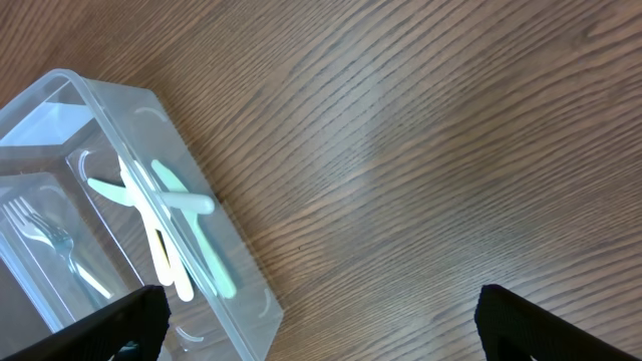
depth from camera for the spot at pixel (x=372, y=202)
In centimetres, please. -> about 31.8cm
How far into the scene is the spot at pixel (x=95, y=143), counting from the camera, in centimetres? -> about 38.2cm
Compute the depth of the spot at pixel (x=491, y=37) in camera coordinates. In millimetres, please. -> about 264mm
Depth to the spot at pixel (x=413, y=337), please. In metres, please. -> about 0.337m
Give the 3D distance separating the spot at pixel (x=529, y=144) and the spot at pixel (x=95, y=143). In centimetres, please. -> about 45.6cm
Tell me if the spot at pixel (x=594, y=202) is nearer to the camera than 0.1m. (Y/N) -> N
